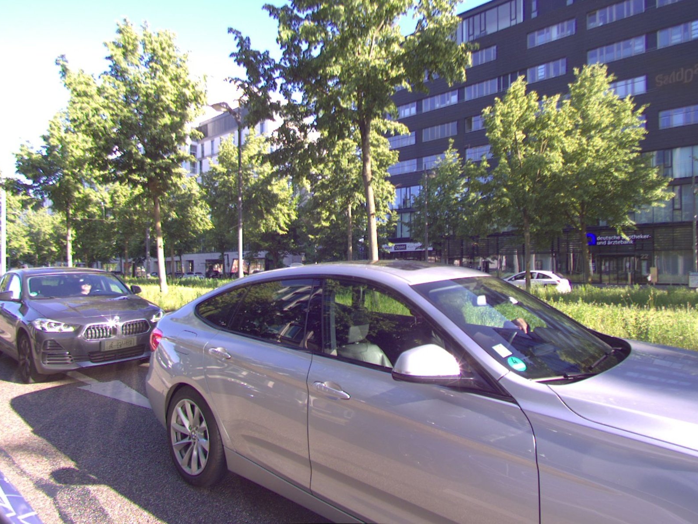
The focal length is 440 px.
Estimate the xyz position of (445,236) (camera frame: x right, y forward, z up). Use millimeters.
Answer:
(7441, 34038, 1932)

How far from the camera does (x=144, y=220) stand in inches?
1454

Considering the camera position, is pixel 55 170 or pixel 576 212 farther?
pixel 576 212

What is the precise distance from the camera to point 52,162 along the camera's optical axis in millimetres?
22476

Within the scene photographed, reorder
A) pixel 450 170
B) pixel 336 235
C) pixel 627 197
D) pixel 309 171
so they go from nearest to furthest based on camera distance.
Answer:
pixel 309 171 < pixel 627 197 < pixel 450 170 < pixel 336 235

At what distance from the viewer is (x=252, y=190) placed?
2967 cm

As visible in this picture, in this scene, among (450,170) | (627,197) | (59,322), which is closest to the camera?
(59,322)

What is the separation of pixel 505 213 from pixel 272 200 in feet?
54.3

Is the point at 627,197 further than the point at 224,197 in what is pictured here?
No

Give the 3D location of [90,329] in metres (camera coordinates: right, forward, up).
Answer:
(-3.38, 5.58, -0.85)

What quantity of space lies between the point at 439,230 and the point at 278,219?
12293mm

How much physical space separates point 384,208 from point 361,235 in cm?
1008

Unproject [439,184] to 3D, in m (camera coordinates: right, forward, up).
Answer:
(6.89, 33.44, 5.72)

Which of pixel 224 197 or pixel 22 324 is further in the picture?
pixel 224 197

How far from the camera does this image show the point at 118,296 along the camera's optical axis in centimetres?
690

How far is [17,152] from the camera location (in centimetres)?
2103

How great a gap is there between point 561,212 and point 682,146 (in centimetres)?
1494

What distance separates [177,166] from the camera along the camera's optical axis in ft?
50.5

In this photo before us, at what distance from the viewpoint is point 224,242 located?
167ft

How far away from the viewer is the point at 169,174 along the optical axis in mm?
15881

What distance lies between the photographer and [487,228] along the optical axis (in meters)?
19.8

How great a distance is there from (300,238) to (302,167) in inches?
1128

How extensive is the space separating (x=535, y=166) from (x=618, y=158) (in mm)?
14733
